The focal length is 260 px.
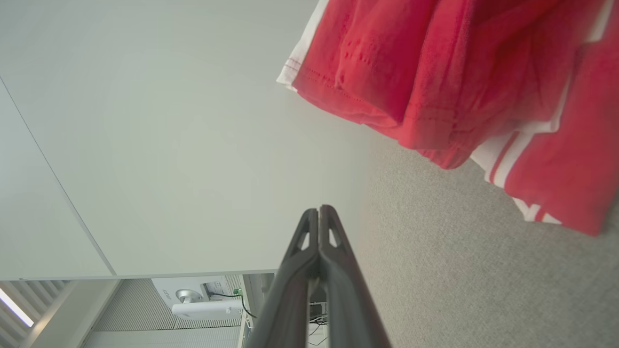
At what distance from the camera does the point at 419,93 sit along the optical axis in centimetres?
10.5

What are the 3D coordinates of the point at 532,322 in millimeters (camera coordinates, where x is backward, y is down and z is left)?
(-133, 82, -123)

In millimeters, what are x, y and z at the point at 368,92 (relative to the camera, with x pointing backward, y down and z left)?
(-109, -33, -24)

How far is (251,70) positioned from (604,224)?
602mm

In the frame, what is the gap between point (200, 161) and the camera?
2.588ft

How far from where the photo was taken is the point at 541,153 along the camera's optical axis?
4.54 inches

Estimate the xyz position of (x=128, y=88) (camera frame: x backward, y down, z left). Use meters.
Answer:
(-0.675, -0.214, 0.453)

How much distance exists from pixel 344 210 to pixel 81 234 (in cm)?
83.1

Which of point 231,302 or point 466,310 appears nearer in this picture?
point 466,310

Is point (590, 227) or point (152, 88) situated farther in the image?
point (152, 88)

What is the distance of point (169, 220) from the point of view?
88.3 cm

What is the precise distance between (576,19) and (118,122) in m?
0.877

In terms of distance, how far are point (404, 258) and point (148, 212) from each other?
0.852 meters

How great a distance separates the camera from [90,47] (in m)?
0.613

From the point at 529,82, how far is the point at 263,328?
0.142m

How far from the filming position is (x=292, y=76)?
186 mm

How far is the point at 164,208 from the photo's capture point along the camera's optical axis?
86.0 centimetres

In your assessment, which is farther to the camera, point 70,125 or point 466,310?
point 70,125

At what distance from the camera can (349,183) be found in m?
0.883

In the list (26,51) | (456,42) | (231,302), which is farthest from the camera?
(231,302)

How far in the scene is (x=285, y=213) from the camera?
88.8cm

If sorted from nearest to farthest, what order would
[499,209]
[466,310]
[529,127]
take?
[529,127], [499,209], [466,310]

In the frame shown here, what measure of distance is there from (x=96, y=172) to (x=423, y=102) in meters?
0.970
